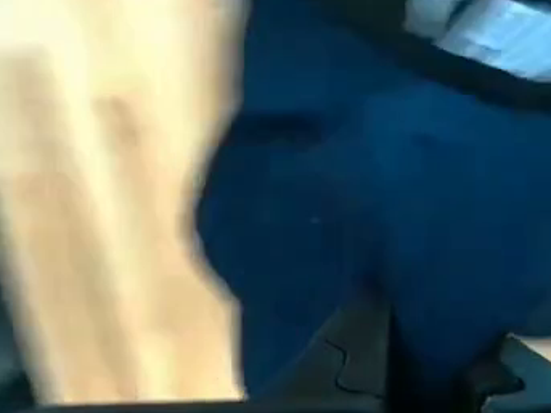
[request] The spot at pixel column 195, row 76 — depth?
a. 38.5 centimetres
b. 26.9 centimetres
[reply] b. 26.9 centimetres
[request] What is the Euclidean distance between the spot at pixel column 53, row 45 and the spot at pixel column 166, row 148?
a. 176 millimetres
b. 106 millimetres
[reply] b. 106 millimetres
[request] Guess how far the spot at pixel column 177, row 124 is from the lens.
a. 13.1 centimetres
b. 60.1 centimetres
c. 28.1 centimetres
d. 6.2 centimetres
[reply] c. 28.1 centimetres
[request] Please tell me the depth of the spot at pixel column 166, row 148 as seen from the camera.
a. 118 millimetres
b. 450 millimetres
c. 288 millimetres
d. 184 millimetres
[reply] c. 288 millimetres
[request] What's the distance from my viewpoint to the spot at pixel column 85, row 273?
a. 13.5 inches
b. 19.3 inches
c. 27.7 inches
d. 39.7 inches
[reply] a. 13.5 inches
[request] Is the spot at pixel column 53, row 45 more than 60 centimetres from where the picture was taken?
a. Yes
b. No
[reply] b. No
